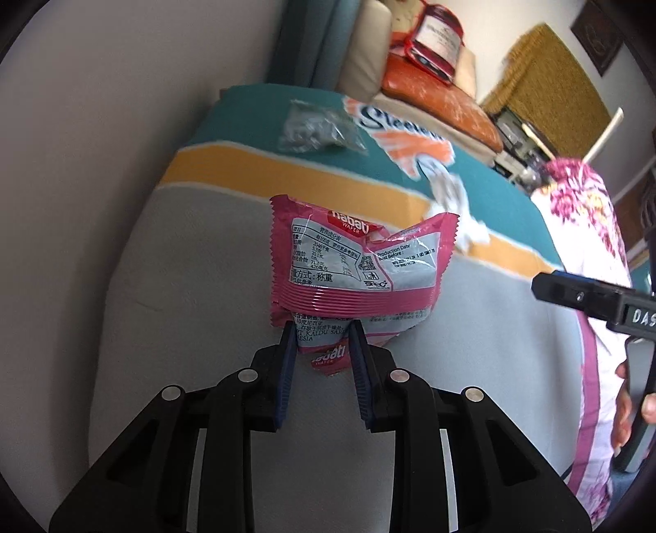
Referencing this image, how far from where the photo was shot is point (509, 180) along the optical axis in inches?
47.31

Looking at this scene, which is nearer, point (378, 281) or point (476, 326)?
point (378, 281)

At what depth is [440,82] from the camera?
786 mm

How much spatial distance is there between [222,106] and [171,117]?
0.194ft

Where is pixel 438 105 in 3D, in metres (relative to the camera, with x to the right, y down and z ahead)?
(0.429, -0.592, 0.713)

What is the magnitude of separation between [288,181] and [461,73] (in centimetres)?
132.0

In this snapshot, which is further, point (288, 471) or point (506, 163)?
point (506, 163)

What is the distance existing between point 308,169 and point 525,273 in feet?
0.98

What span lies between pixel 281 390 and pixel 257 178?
0.530ft

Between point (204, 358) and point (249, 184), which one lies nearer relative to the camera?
point (204, 358)

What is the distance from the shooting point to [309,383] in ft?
0.44

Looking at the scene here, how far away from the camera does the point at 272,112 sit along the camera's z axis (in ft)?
0.77

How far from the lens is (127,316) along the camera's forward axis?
11.8 centimetres

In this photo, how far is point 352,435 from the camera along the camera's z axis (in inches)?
4.97

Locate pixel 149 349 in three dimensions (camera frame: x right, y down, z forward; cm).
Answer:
(-9.9, 4.8, 11.5)

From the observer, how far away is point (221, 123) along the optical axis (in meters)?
0.21

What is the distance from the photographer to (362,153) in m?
0.24
